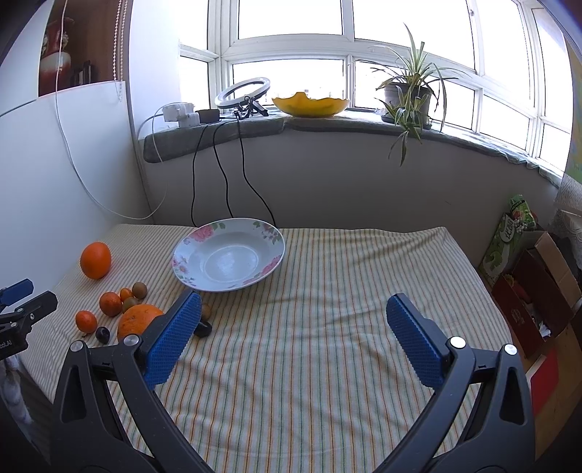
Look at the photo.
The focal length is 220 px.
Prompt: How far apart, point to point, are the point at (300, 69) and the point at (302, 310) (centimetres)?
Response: 122.5 cm

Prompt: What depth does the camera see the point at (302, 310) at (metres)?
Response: 0.270 m

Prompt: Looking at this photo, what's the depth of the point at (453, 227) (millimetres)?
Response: 562 mm

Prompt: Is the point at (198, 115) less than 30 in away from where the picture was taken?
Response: yes

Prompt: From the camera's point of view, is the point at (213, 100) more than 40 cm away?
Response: yes

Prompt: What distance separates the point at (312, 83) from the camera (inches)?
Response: 41.2 in

